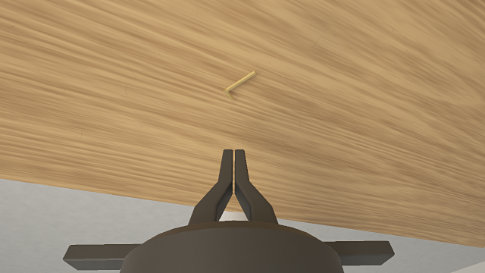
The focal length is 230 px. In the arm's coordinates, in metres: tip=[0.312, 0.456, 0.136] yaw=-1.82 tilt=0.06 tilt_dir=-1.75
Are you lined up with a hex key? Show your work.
Hex key: at (236, 84)
Going straight down, the gripper lands at: (227, 75)
Offset right in the picture: about 0.008 m
Offset up in the picture: about -0.007 m
Picture right, in the arm's axes = (cos(yaw), sin(yaw)) = (cos(-1.82), sin(-1.82)) = (-0.247, -0.969)
Picture up, in the arm's axes = (-sin(yaw), cos(yaw)) = (0.969, -0.247)
Move = offset right * picture right + offset up * picture up = 0.008 * (-0.247, -0.969) + (-0.007) * (0.969, -0.247) = (-0.009, -0.006) m
Goal = tip + move = (0.312, 0.456) + (-0.009, -0.006) = (0.303, 0.450) m
Distance to move = sqrt((-0.009)^2 + (-0.006)^2) = 0.011 m
Lined up (within 0.02 m)? 0.011 < 0.02, so yes
